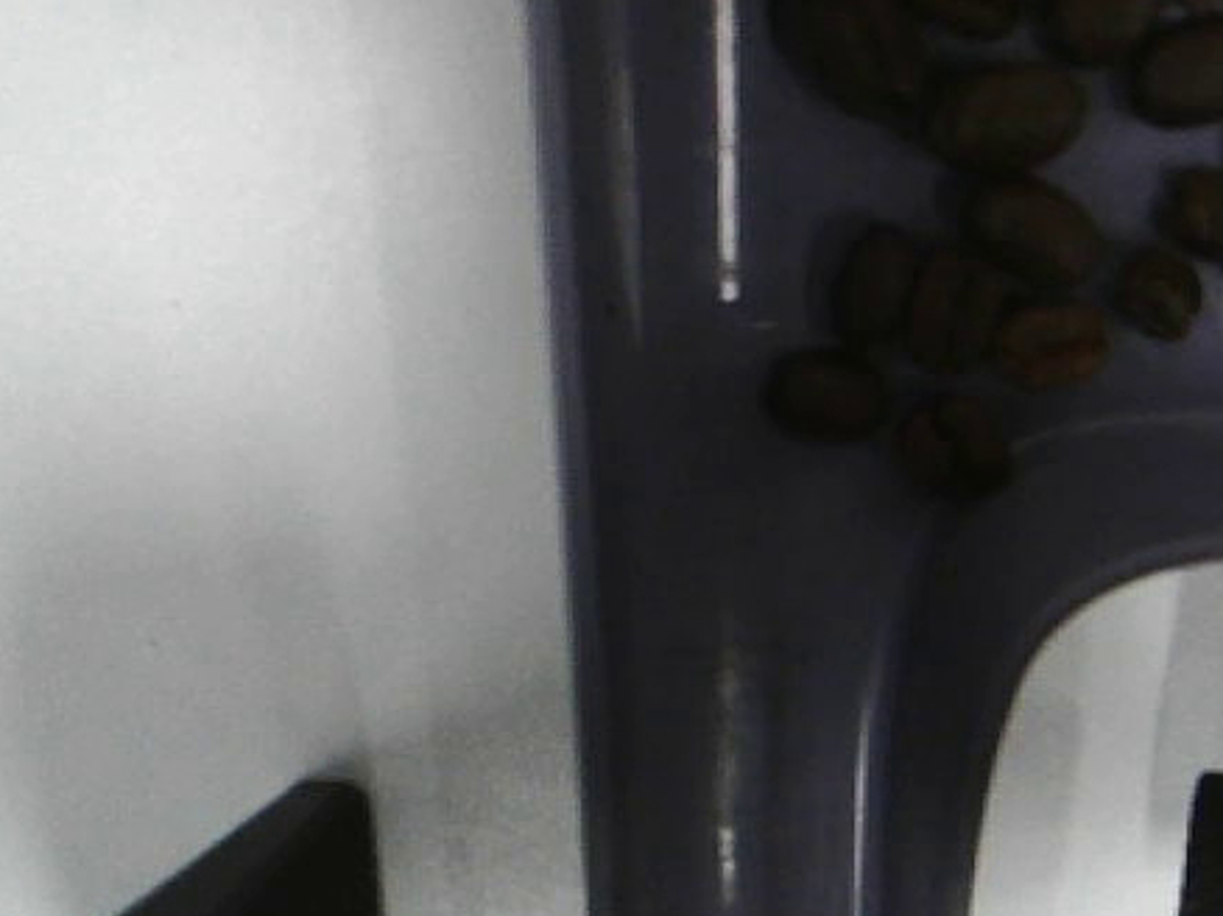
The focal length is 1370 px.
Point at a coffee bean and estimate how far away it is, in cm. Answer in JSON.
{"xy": [1059, 129], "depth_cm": 11.8}
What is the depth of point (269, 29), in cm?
10.6
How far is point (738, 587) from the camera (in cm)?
13.7
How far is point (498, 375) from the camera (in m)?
0.119
